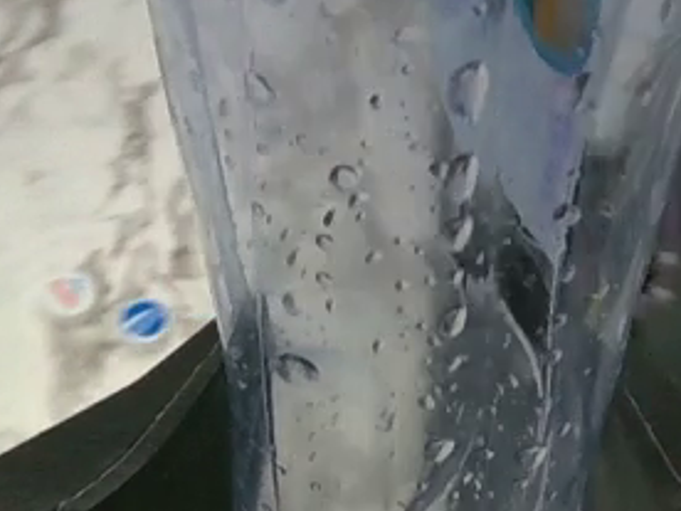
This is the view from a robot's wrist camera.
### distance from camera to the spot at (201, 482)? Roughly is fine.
Approximately 4 in.

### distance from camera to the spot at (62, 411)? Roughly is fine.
Approximately 22 in.

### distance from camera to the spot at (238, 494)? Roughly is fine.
Approximately 5 in.

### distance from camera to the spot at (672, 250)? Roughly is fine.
Approximately 27 in.

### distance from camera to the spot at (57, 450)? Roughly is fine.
Approximately 4 in.

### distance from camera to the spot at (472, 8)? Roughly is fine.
Approximately 3 in.

